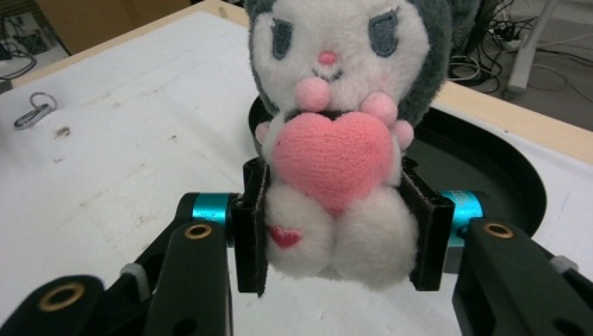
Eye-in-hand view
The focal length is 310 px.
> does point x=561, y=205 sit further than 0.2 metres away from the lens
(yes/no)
yes
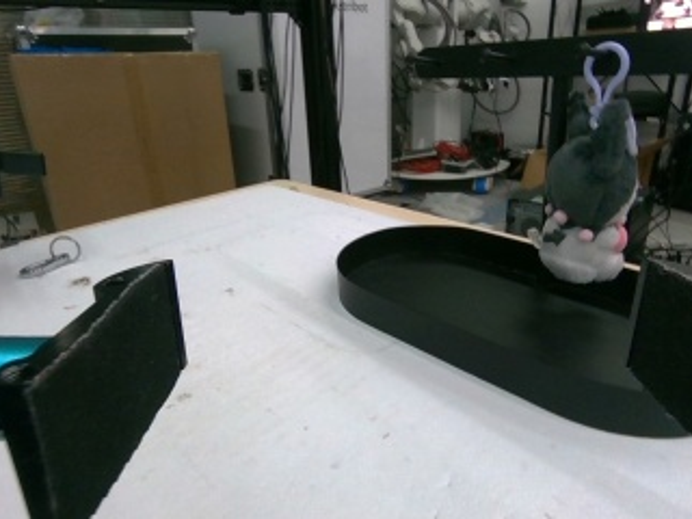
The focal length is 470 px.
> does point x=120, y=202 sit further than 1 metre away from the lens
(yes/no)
yes
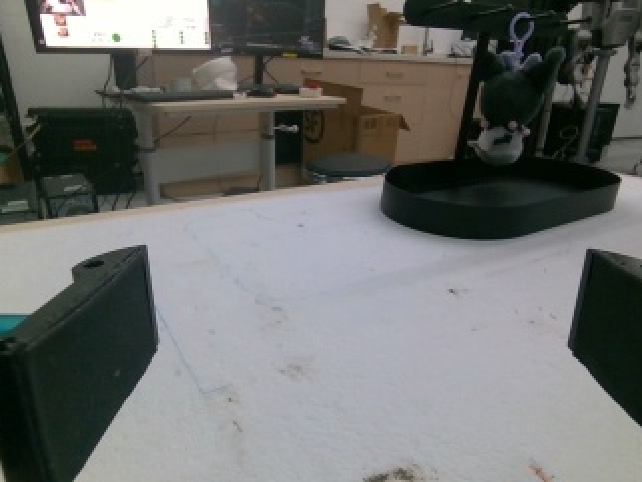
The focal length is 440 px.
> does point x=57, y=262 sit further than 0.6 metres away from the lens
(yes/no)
no
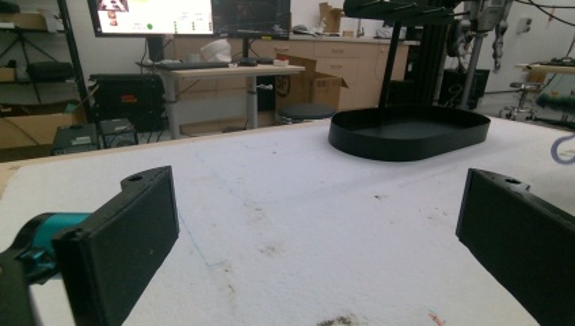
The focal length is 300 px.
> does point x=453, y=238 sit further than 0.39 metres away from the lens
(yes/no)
no
